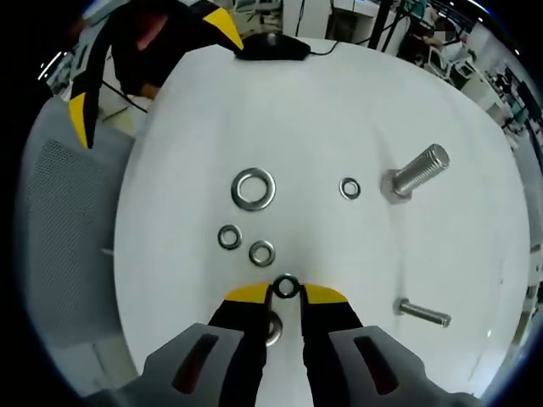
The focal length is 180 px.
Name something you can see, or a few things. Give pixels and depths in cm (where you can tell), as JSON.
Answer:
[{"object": "small washer", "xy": [286, 278], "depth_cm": 12.4}, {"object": "small bolt", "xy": [422, 313]}]

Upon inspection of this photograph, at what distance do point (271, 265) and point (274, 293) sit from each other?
0.02 metres

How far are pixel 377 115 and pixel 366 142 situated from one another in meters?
0.05

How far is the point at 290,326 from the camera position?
11.5cm

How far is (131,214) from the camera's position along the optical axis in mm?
140

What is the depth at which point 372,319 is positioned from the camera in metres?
0.11

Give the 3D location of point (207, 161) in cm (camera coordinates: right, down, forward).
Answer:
(-6.4, -4.2, 15.1)

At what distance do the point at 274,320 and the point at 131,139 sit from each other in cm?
26.1

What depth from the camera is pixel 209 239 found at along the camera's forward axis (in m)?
0.13

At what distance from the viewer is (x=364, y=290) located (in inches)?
4.72

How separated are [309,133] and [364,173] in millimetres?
62

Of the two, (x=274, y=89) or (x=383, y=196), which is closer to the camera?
(x=383, y=196)

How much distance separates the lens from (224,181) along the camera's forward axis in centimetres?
14.5

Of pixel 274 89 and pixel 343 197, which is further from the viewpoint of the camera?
pixel 274 89

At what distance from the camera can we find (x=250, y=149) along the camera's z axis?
15.3 centimetres

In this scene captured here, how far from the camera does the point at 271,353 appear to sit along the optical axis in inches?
4.26

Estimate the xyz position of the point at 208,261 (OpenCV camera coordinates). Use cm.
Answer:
(-5.4, 4.2, 12.8)

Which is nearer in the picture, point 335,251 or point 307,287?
point 307,287
